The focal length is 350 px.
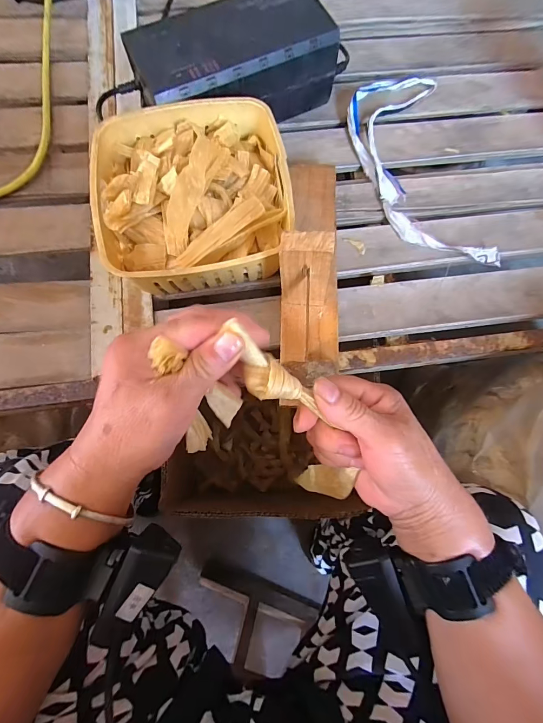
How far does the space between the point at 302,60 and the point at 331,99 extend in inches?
3.32

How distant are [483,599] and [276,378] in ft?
0.631

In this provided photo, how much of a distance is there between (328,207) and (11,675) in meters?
0.450

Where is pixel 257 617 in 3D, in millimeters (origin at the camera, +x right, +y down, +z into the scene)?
(-26, 461, 631)

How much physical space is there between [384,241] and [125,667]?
0.483 m

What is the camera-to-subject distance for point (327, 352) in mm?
355

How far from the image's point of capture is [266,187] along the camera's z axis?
0.360m

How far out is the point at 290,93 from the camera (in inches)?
16.18

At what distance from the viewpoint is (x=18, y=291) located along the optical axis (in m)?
0.391

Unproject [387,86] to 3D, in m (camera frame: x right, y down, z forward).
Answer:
(0.152, -0.361, 0.460)

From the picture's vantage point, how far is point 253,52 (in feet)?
1.196

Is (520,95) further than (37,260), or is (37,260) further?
(37,260)

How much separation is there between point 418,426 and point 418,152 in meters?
0.382

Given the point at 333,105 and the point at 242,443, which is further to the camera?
the point at 242,443

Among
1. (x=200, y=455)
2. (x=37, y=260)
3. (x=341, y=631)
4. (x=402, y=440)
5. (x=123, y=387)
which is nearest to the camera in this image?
(x=123, y=387)

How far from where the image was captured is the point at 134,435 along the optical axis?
0.638 feet

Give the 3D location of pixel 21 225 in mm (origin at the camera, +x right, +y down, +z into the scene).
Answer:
(-288, -156, 404)

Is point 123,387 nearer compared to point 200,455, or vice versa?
point 123,387

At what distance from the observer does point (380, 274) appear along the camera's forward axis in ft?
1.323

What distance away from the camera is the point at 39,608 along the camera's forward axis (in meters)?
0.198

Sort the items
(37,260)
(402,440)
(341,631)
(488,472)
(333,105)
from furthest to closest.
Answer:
1. (37,260)
2. (333,105)
3. (488,472)
4. (341,631)
5. (402,440)

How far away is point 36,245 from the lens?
40.1cm

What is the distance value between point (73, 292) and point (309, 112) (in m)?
0.369
